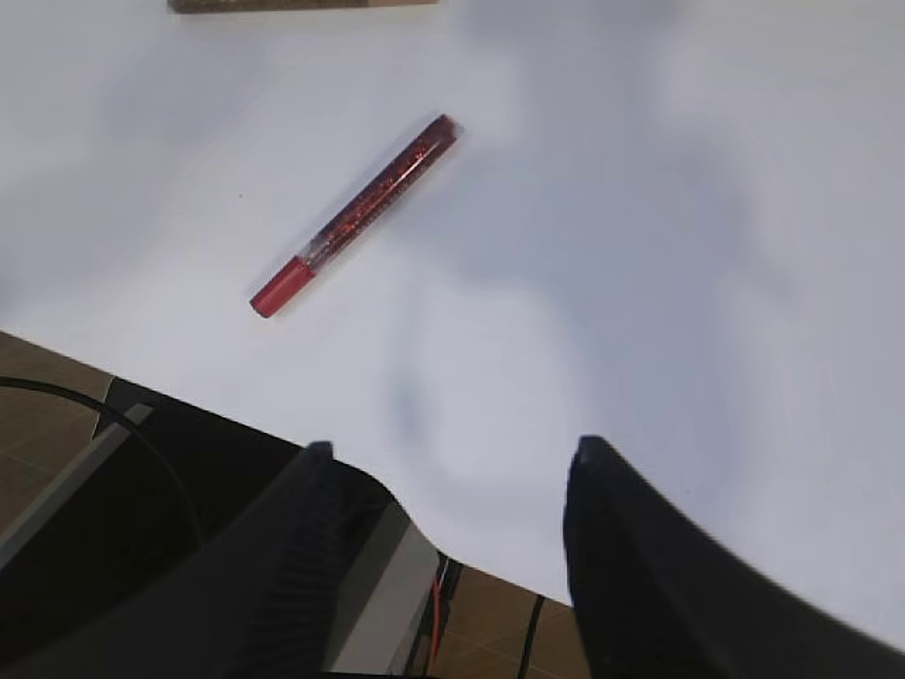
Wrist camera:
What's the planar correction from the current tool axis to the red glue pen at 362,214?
3.7 centimetres to the left / 2.1 centimetres down
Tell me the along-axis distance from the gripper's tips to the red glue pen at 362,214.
22.2 centimetres
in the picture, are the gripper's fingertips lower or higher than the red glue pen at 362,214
lower
